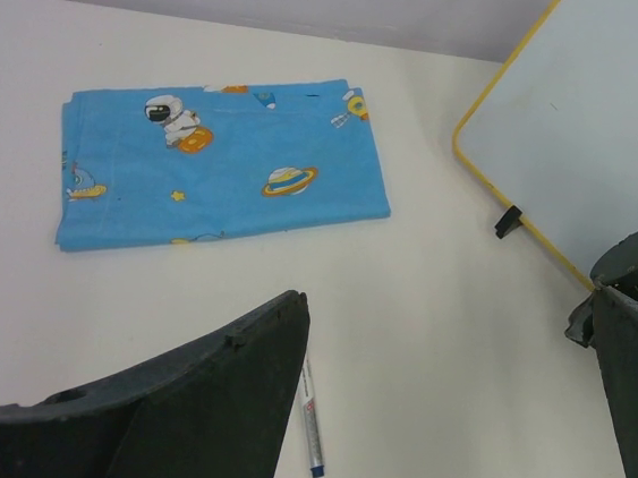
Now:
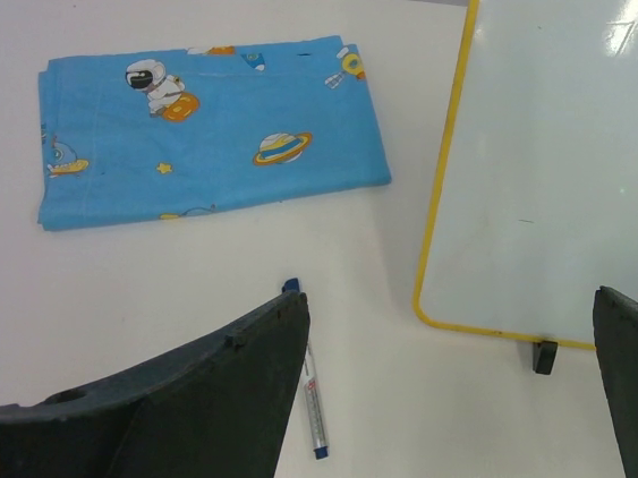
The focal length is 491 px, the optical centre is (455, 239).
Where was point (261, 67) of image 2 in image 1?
[272, 105]
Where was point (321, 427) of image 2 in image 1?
[318, 447]
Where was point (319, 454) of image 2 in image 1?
[315, 473]
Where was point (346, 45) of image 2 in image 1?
[351, 89]
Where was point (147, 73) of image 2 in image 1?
[165, 107]
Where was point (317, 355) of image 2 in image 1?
[316, 377]
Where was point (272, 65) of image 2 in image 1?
[282, 104]
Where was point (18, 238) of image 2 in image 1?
[35, 257]
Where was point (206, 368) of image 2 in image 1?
on the gripper
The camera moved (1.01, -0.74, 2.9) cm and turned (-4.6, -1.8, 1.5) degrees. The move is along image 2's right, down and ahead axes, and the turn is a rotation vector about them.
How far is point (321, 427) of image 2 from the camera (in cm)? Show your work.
Same point in image 1: (318, 447)
Lens distortion: small
Corrected for the turn = (318, 447) rotated by (4.6, 1.8, -1.5) degrees = (343, 404)
Parallax in y = 404 - 427 = -23 px
Pixels from centre = 404 - 239 = 165 px
Depth = (focal length * move down - pixels from centre * move ahead) / parallax = (491 * (-0.74) - 165 * 2.9) / (-23) = (-363.34 - 478.5) / (-23) = -841.84 / (-23) = 36.6 cm
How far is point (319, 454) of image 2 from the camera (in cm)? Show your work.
Same point in image 1: (315, 473)
Lens distortion: small
Corrected for the turn = (315, 473) rotated by (4.6, 1.8, -1.5) degrees = (341, 428)
Parallax in y = 428 - 454 = -26 px
Pixels from centre = 428 - 239 = 189 px
Depth = (focal length * move down - pixels from centre * move ahead) / parallax = (491 * (-0.74) - 189 * 2.9) / (-26) = (-363.34 - 548.1) / (-26) = -911.44 / (-26) = 35.1 cm
